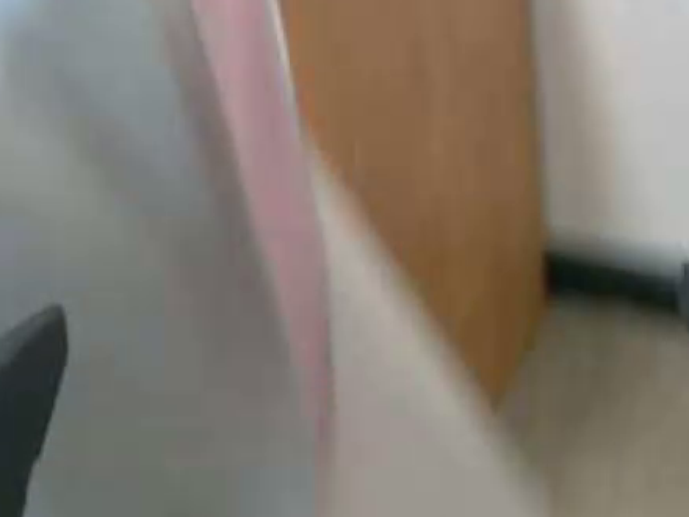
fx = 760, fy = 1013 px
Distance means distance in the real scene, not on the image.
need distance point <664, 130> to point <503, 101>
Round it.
0.15 m

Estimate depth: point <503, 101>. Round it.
0.67 m

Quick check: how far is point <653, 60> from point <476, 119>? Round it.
0.18 m

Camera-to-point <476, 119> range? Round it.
0.63 m

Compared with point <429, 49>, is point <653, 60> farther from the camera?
yes

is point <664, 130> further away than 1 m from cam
no

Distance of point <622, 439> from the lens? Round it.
0.68 m

